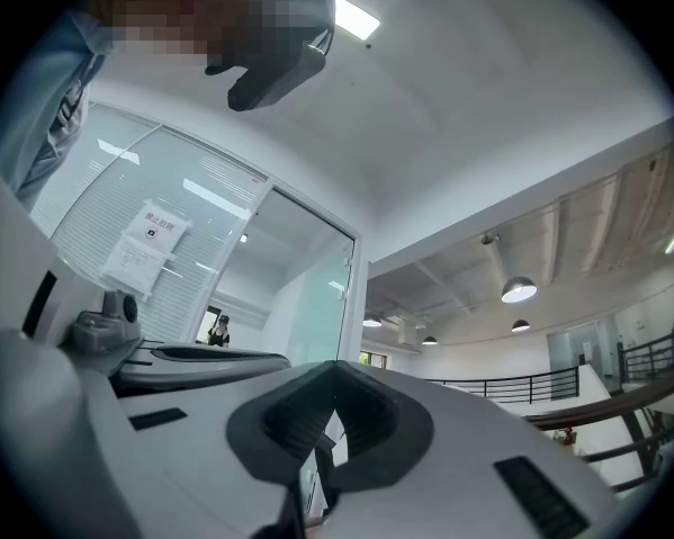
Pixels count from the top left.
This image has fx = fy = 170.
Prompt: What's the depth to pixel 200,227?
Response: About 31.5 in.

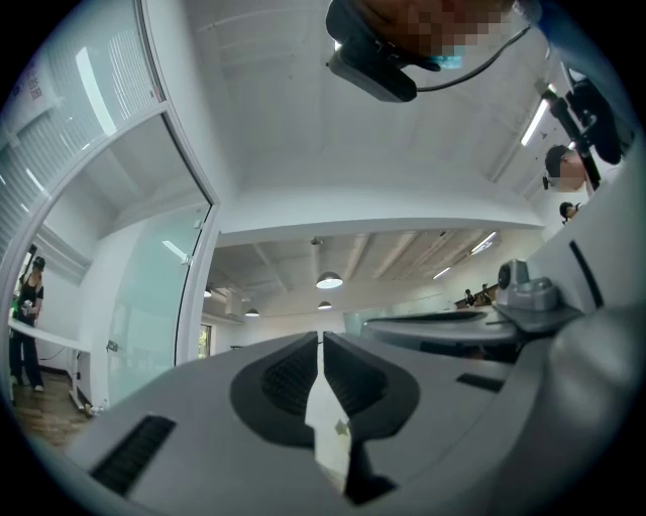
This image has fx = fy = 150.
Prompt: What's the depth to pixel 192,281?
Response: About 32.7 in.

